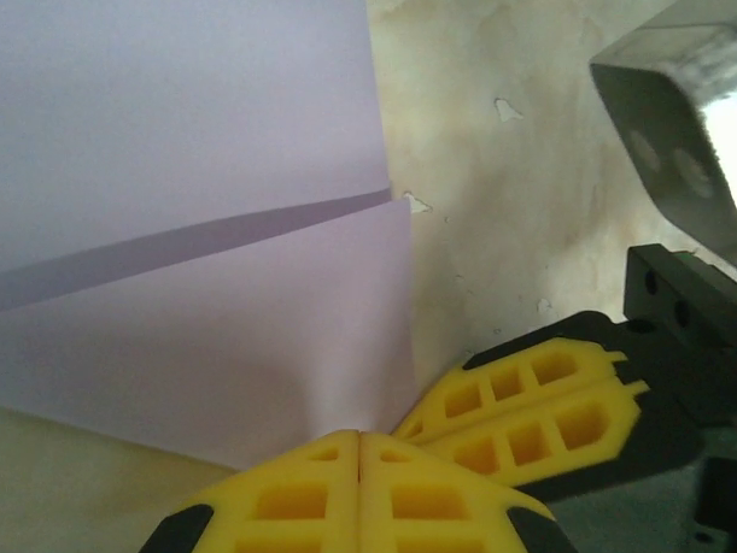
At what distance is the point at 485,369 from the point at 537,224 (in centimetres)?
6.8

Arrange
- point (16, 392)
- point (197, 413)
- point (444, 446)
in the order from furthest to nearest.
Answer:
point (444, 446) → point (197, 413) → point (16, 392)

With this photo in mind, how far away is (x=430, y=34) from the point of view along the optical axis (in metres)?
0.122

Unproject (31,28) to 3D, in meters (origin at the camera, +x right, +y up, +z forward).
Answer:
(-0.047, 0.035, 0.065)

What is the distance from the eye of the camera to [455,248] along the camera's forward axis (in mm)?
138

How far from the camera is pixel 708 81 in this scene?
0.066m

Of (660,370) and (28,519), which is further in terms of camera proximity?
(660,370)

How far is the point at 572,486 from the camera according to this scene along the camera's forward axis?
0.277ft

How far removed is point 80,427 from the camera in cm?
7.4

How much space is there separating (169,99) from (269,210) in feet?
0.087

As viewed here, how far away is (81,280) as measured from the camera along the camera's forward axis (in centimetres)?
7.2

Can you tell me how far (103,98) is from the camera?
7.2cm

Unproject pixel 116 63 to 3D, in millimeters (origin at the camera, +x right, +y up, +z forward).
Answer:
(-39, 33, 73)

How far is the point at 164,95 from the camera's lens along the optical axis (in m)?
0.078

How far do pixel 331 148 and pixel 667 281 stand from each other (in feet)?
0.293

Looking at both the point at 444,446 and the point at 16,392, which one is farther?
the point at 444,446

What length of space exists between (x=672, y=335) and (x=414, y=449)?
6.8 cm

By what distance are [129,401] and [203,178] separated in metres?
0.041

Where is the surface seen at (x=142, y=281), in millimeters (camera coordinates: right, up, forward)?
(-38, -1, 79)

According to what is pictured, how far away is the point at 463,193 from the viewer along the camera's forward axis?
13.8cm

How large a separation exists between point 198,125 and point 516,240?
4.42 inches

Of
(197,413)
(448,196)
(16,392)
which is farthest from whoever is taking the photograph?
(448,196)

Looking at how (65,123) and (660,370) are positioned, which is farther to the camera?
(660,370)
